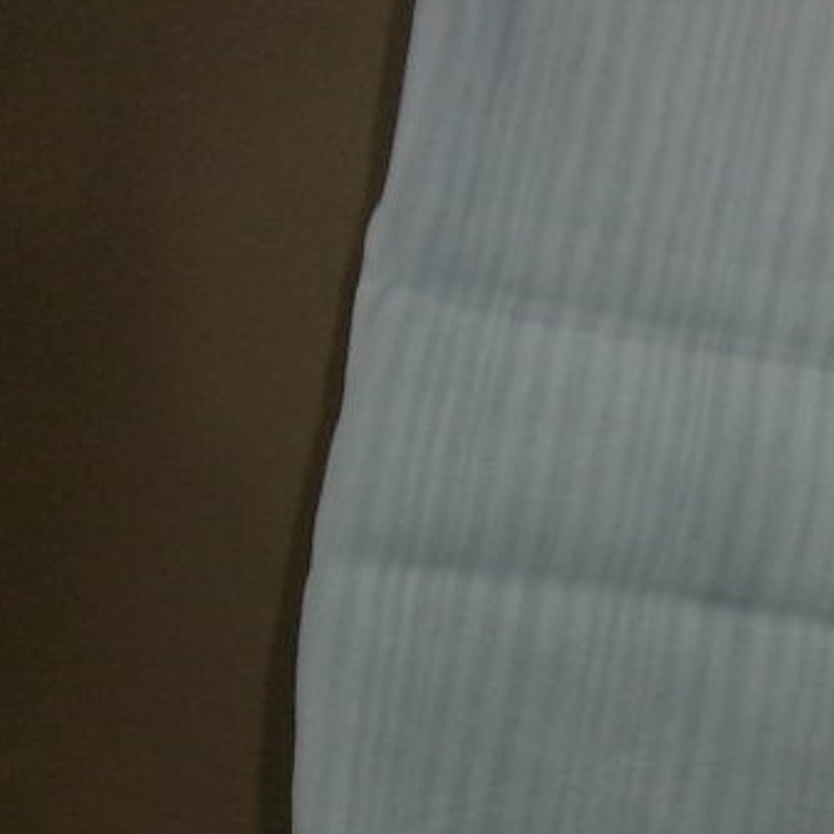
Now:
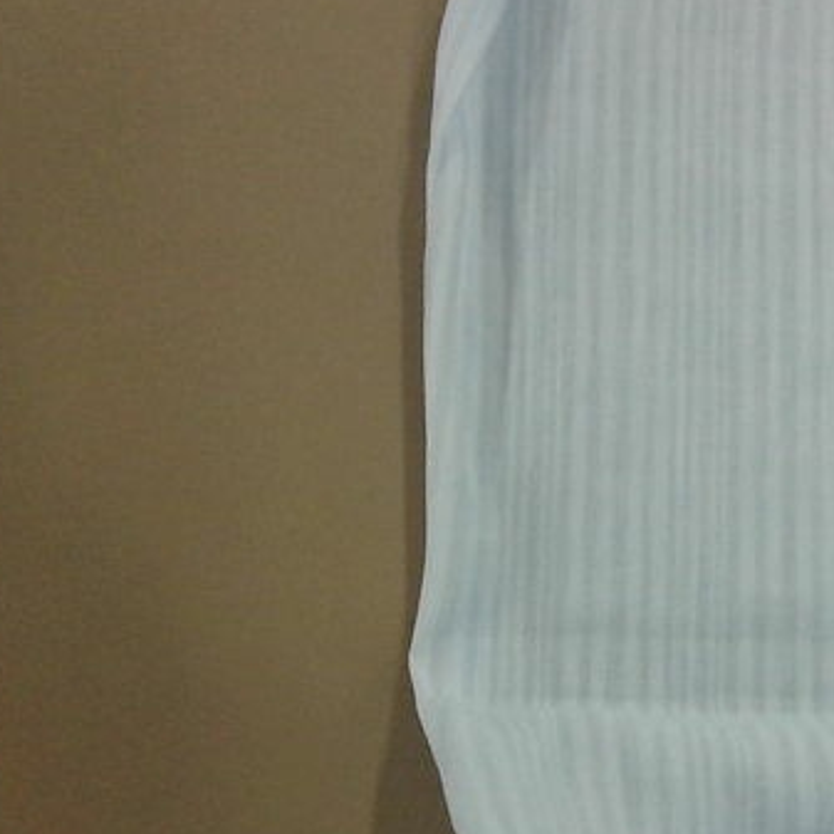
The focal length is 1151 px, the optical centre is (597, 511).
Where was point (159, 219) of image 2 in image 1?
out of view
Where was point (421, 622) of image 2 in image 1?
[390, 174]
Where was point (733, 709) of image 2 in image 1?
[734, 344]
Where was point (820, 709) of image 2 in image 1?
out of view
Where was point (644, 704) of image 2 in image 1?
[632, 317]
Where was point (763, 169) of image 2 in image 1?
out of view
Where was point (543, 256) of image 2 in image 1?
out of view
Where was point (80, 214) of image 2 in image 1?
out of view
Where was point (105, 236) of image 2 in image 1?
out of view
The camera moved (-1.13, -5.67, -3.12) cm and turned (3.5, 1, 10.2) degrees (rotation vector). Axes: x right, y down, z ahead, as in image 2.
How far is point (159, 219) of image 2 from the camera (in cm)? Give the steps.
Same point in image 1: out of view, so can't triangulate
Depth by eye ≈ 22.7 cm
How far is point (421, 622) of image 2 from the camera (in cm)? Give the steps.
Same point in image 1: (390, 174)
Lens distortion: small
Without the rotation = (390, 174) rotated by (-3.5, -1, -10.2) degrees = (323, 291)
Disparity in y = 291 − 622 = -331 px
Pixels from centre = 291 − 511 = -220 px
Depth = (focal length × move down − pixels from centre × move ahead) ÷ disparity = (1151 × (-5.67) − (-220) × (-3.12)) ÷ (-331) = (-6526.17 − 686.4) ÷ (-331) = -7212.57 ÷ (-331) = 21.8 cm
